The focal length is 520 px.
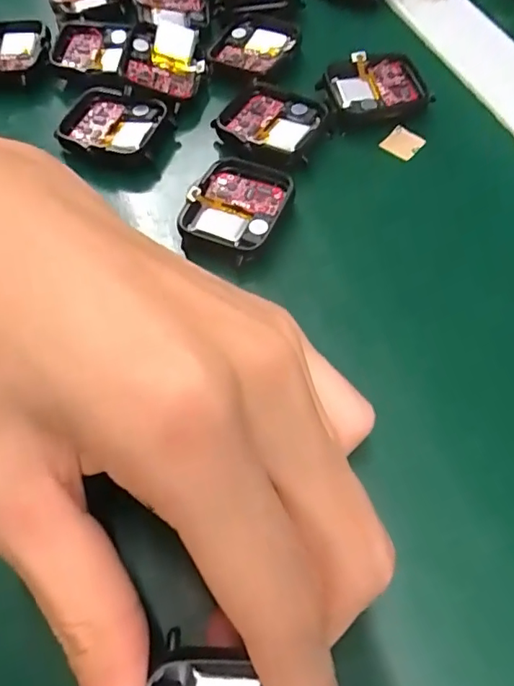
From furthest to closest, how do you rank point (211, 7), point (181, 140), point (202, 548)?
point (211, 7) > point (181, 140) > point (202, 548)

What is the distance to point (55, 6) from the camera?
276mm

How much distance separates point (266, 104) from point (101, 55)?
0.296 feet

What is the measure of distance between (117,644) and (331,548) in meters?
0.050

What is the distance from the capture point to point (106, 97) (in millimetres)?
237

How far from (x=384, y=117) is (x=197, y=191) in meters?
0.093

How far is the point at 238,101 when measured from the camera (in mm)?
234

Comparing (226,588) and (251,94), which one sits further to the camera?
(251,94)

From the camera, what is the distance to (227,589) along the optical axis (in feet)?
0.331

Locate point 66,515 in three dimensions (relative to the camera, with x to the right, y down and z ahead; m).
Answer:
(-0.042, 0.038, 0.117)

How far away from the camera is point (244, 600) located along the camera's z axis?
0.101 metres

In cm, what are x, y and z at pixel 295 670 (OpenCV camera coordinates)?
(0.8, 6.5, 10.5)

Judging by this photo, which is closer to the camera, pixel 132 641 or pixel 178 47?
pixel 132 641

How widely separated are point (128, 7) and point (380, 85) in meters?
0.137

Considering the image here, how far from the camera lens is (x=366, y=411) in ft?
0.491

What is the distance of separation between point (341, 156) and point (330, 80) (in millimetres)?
46

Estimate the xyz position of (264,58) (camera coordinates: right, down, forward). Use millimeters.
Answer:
(4, -136, 250)

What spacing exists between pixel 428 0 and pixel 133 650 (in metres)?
0.329

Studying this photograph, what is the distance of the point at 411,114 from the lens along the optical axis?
0.233 m

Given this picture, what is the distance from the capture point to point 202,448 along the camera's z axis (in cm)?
9.2

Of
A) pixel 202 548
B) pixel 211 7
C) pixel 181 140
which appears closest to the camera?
pixel 202 548

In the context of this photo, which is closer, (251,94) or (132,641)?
(132,641)

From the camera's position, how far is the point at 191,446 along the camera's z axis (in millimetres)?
92
